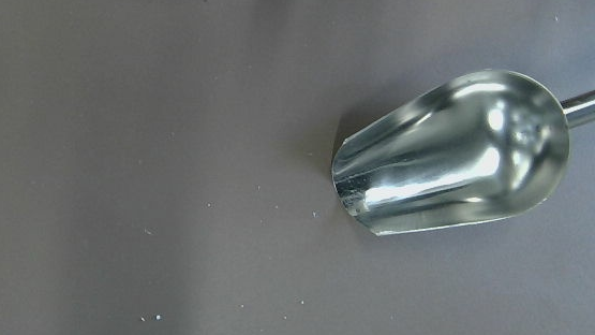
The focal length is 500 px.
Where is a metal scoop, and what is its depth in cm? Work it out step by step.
Position in the image: (451, 156)
Edge pixels: (331, 170), (570, 133)
Apparent size = √((570 − 331)² + (170 − 133)²) = 242 px
Real size ≈ 15.2 cm
Depth = focal length × real size / apparent size = 500 × 15.2 / 242 = 31.4 cm
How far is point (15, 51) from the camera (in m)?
0.346
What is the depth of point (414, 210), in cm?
33.7
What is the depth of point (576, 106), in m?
0.332
